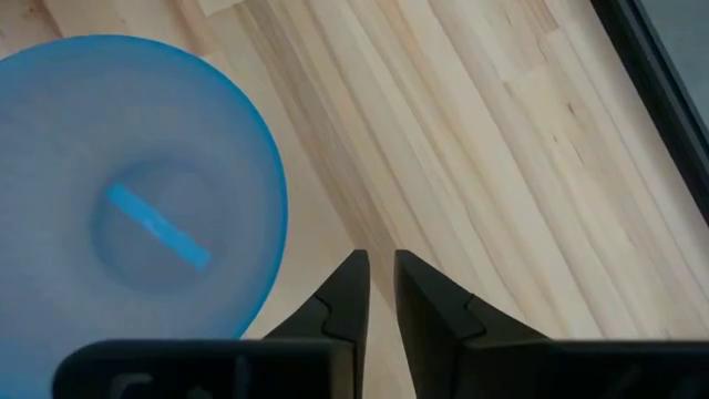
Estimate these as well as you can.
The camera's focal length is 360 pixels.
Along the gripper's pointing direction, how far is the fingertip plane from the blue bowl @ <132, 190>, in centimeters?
approximately 12.1 centimeters
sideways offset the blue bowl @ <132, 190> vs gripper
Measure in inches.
6.0 inches to the left
